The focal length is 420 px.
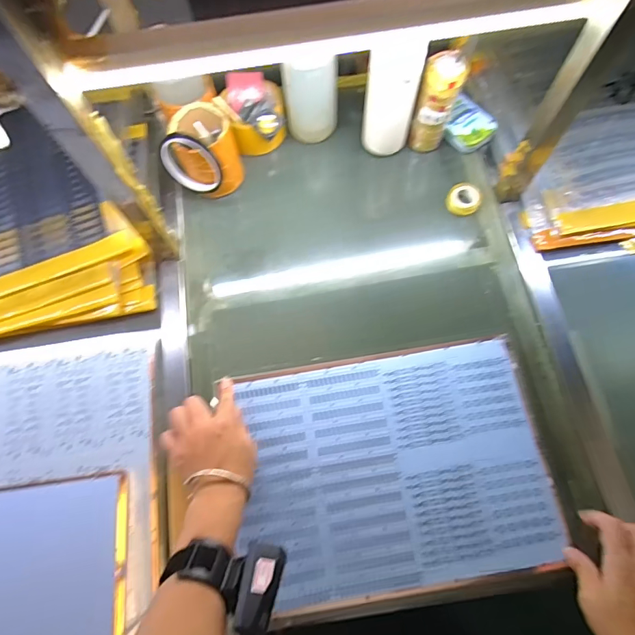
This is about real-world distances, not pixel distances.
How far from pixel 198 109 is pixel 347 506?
0.542 metres

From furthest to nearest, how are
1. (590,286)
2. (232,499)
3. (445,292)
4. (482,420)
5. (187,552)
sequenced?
(590,286)
(445,292)
(482,420)
(232,499)
(187,552)

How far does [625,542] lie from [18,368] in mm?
725

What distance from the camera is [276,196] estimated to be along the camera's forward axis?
0.712 meters

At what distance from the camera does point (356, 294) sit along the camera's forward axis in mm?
574

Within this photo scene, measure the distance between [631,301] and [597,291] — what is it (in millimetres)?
61

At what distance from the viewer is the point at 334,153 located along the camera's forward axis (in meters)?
0.675

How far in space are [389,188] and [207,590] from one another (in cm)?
59.1

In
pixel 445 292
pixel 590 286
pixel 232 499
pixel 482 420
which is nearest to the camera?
pixel 232 499

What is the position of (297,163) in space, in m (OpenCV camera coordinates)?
(-0.034, -0.256, 0.693)

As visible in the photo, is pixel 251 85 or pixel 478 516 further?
pixel 251 85

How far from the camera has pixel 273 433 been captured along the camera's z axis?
1.677 feet

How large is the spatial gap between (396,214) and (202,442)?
1.500 ft

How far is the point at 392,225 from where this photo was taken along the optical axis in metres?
0.686

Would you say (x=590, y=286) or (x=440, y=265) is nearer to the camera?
(x=440, y=265)

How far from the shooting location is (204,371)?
54.5cm

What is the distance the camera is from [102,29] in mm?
398

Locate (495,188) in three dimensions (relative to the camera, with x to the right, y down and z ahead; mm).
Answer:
(260, -188, 608)

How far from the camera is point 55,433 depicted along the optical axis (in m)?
0.513

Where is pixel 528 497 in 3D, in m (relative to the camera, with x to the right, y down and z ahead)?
(0.244, 0.208, 0.482)

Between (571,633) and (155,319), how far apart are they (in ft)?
2.130

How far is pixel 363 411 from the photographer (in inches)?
20.50
